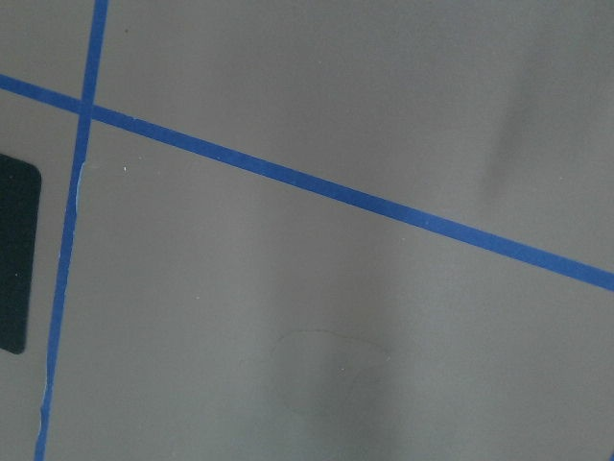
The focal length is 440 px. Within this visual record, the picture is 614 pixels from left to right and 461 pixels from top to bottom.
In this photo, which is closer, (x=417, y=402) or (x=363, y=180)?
(x=363, y=180)

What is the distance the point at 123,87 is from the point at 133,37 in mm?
33

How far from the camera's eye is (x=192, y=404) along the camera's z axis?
342 mm

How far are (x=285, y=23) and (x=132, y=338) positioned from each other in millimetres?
251

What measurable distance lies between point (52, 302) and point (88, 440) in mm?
126

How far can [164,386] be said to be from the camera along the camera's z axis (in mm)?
344

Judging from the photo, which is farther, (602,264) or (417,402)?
(417,402)

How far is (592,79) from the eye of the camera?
0.761ft

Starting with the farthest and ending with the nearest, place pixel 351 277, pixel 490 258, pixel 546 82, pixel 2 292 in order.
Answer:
pixel 2 292, pixel 351 277, pixel 490 258, pixel 546 82

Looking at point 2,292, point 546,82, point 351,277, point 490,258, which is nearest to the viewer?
point 546,82

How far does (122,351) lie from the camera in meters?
0.346

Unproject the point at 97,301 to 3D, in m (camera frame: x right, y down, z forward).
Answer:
(-0.161, 0.055, 0.340)

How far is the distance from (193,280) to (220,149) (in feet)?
0.316

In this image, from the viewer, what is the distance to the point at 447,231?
0.877ft

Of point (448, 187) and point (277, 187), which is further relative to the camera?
point (277, 187)

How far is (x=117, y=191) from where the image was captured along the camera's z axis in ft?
1.029

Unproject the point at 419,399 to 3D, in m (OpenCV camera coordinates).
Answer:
(0.076, 0.114, 0.297)

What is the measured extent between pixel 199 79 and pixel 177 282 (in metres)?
0.142

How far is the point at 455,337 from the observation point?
28.2cm

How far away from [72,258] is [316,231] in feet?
0.629

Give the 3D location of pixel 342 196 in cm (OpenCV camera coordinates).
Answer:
(2.2, -2.0, 27.7)

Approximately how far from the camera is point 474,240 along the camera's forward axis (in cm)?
26.5

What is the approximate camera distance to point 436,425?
29.9 cm
